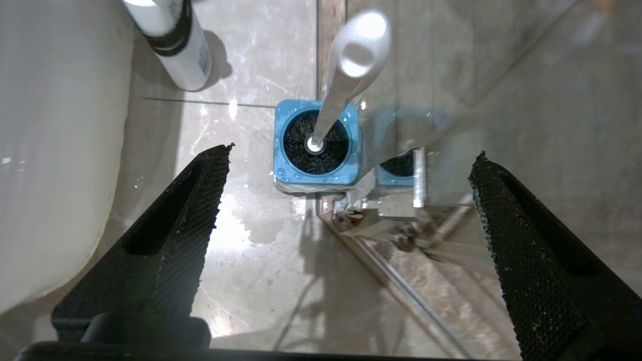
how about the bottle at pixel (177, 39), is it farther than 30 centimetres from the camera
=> yes
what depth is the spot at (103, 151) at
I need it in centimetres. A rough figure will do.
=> 49 centimetres
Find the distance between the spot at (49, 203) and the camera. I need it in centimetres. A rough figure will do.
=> 40 centimetres
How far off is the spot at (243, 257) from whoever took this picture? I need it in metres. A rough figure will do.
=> 0.56 metres
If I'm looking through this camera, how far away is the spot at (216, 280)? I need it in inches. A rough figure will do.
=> 22 inches
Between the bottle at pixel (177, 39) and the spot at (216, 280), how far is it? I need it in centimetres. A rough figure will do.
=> 36 centimetres
